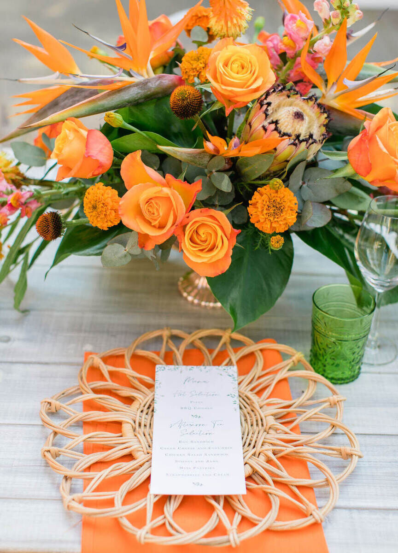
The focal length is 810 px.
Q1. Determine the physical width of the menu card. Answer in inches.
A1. 3.7 inches

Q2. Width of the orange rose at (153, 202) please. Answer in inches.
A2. 3.6 inches

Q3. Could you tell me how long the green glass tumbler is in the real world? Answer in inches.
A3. 4.7 inches

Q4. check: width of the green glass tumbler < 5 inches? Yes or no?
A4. yes

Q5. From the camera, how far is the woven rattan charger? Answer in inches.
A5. 35.5 inches

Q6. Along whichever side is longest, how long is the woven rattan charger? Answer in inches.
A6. 13.3 inches

